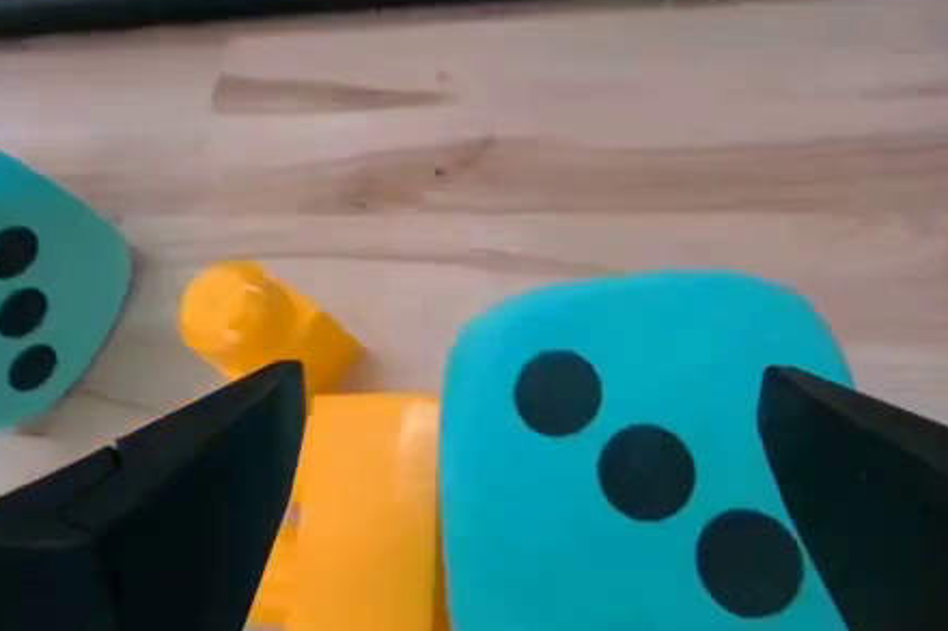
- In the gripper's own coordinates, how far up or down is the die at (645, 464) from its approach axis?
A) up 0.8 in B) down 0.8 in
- B
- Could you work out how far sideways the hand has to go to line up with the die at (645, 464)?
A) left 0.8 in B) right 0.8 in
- B
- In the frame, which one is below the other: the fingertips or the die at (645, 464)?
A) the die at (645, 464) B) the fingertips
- A
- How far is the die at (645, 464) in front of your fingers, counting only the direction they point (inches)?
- 0.4 in.
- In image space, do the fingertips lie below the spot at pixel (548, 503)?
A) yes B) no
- B
